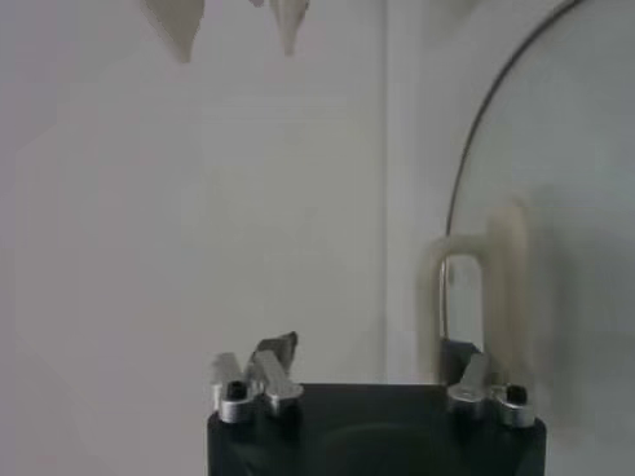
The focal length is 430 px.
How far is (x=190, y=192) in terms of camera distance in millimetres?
554

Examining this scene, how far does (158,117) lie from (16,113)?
0.166 metres

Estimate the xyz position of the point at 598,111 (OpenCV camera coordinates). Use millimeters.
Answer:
(117, -53, 169)

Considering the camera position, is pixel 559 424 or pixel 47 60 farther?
pixel 47 60

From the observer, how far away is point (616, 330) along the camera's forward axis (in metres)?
0.164

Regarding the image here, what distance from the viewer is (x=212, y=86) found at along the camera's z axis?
1.779 feet

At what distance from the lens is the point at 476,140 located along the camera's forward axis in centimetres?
28.3

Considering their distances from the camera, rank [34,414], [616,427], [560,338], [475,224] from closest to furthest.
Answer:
[616,427] < [560,338] < [475,224] < [34,414]

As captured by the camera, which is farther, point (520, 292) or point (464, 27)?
point (464, 27)

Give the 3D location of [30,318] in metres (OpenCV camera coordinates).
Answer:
(-0.365, 0.103, 0.566)

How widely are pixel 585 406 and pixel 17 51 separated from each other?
0.660 m

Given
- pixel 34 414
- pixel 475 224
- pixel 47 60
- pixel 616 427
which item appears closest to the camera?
pixel 616 427

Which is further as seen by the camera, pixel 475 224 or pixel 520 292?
pixel 475 224

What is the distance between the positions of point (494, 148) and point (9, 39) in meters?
0.571

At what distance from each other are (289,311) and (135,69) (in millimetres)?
359

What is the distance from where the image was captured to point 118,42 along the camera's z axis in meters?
0.534

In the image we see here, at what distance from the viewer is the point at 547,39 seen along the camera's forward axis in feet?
0.657

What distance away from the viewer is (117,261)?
0.561 m

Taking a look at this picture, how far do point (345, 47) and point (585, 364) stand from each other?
47.5 centimetres

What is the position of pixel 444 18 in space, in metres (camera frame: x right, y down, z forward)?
(0.102, -0.176, 0.333)

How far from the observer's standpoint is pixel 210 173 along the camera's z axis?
55.3 centimetres

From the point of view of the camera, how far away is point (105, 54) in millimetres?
535

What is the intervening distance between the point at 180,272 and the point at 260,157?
0.595 feet
